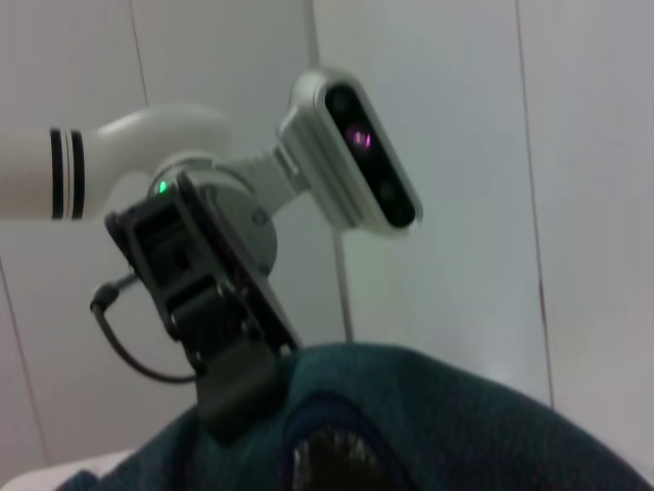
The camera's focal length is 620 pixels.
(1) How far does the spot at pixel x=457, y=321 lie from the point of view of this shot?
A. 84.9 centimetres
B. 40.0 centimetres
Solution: A
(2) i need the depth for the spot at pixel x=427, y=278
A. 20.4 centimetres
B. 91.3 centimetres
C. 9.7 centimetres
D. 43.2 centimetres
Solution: B
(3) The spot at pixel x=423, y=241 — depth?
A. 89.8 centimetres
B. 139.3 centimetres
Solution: A
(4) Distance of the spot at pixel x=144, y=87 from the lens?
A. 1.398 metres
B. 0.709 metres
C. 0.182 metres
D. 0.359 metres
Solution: A
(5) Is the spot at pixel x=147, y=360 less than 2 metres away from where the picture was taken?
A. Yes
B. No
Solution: A
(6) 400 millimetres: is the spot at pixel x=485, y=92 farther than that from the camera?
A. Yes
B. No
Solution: A
